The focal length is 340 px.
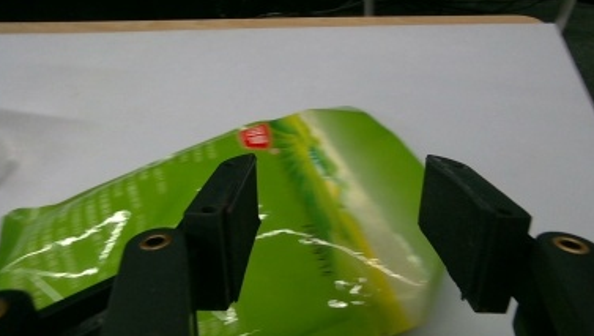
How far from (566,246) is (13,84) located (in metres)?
0.476

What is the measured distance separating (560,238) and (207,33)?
38.2 centimetres

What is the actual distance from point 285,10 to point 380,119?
5.472 feet

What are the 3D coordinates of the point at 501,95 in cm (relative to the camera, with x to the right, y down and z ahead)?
(15.3, -5.4, 24.8)

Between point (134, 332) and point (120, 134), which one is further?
point (120, 134)

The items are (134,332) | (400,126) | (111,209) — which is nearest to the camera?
(134,332)

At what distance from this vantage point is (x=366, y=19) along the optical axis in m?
0.380

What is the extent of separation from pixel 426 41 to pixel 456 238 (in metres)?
0.276

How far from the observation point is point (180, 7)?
57.52 inches

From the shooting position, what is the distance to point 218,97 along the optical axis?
0.966 ft

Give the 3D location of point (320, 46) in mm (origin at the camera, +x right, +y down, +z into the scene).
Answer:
(23, -116, 326)

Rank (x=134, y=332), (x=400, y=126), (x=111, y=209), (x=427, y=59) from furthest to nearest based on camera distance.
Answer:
(x=427, y=59), (x=400, y=126), (x=111, y=209), (x=134, y=332)

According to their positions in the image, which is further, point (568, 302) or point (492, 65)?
point (492, 65)

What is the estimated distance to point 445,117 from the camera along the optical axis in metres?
0.241

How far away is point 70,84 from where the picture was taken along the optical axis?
34.9cm

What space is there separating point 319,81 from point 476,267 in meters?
0.238

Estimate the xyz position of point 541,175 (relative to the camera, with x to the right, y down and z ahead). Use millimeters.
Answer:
(145, 5, 197)

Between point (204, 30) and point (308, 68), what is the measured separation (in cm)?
15.4

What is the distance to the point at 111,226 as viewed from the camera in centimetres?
18.2

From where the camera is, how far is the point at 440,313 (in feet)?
0.514

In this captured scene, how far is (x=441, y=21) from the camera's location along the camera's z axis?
13.13 inches

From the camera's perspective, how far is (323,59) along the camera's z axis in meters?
0.312

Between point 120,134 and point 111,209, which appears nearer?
point 111,209
